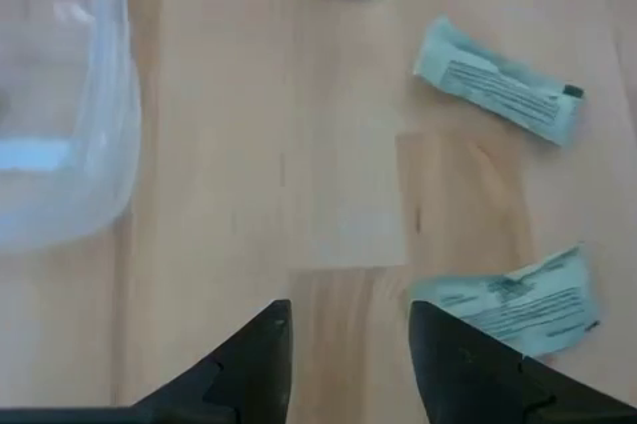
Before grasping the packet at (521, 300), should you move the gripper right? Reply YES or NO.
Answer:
YES
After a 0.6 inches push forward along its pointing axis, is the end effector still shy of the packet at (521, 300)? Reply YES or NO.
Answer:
YES
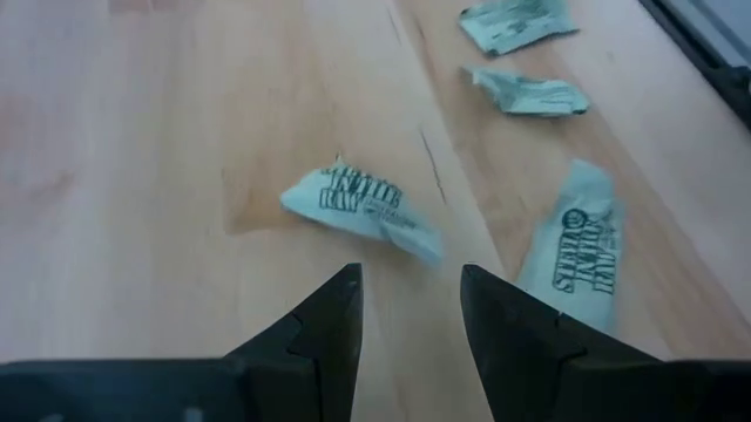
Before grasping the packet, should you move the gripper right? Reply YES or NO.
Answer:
NO
